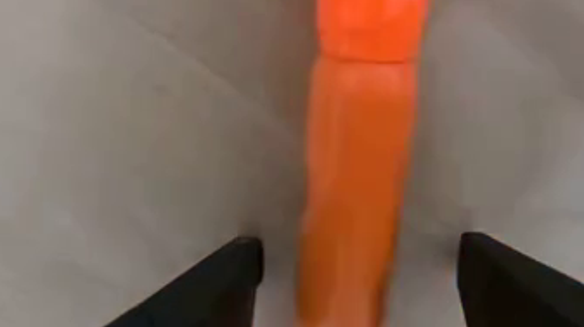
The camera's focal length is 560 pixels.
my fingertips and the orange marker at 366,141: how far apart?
0.035 m

